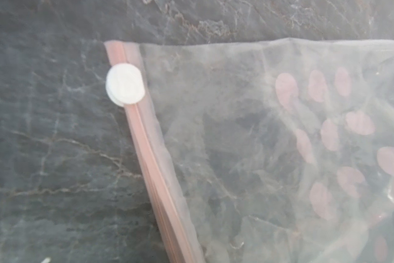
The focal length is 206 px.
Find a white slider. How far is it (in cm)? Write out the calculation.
Pixel: (125, 85)
Opposite edges: (106, 89), (142, 79)
Size in the image = √((142 - 106)² + (89 - 79)²) = 37 px
Real size ≈ 1.6 cm
Distance from the camera = focal length × real size / size in the image = 206 × 1.6 / 37 = 8.9 cm
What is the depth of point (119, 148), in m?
0.093
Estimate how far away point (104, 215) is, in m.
0.089
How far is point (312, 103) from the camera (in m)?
0.160
